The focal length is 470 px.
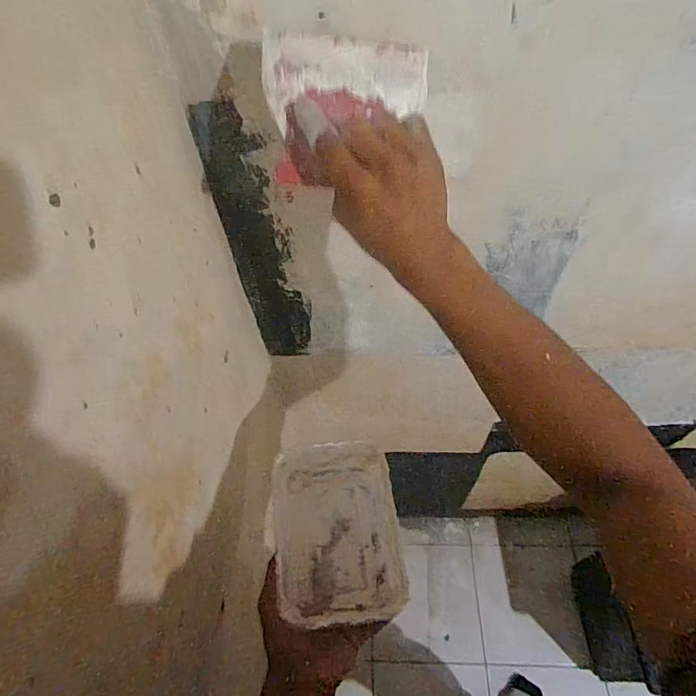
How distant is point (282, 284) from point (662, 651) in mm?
498

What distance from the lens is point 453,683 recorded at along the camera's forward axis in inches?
46.08

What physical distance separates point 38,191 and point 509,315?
319 millimetres

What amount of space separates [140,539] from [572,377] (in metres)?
0.34

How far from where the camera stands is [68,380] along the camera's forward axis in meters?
0.26

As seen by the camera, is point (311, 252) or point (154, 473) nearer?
point (154, 473)

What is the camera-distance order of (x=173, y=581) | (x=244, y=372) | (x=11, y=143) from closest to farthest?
(x=11, y=143), (x=173, y=581), (x=244, y=372)

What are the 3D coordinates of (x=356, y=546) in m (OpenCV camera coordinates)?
(0.009, 0.203, 0.478)

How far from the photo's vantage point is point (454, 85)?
1.284 feet

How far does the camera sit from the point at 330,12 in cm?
34.7

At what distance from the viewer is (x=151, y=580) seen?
1.139 feet

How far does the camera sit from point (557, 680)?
115.9 centimetres

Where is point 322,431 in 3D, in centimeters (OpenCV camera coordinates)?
(-5.1, 16.8, 93.3)

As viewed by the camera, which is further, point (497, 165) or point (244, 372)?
point (244, 372)

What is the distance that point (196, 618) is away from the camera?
42.4 cm

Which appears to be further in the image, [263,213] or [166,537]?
[263,213]

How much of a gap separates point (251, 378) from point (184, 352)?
0.704 feet

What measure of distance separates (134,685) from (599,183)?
1.922 feet

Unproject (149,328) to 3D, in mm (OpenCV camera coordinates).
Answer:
(-149, -15, 349)

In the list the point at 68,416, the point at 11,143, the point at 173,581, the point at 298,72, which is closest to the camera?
the point at 11,143

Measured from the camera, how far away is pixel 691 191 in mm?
477

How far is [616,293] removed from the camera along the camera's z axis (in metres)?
0.60

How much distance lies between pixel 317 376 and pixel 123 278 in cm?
47.9
